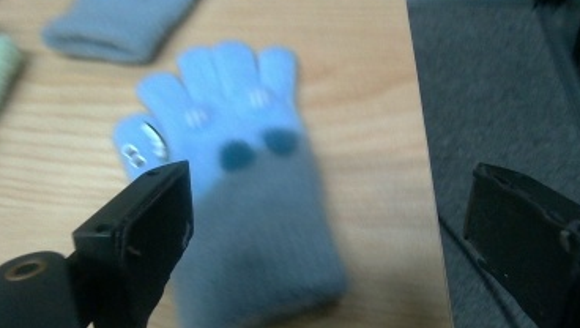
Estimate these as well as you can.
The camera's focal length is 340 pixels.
Q1. Of the blue glove at [237, 172] and the surface at [448, 174], which lies nearer to the camera?
[A] the surface at [448, 174] [B] the blue glove at [237, 172]
A1. [B]

Q2. depth of the surface at [237, 297]
[A] 10.8 cm [B] 5.9 cm
A2. [A]

Q3. Depth reading at the surface at [158, 149]?
[A] 7.6 cm [B] 27.1 cm [C] 14.3 cm
A3. [C]

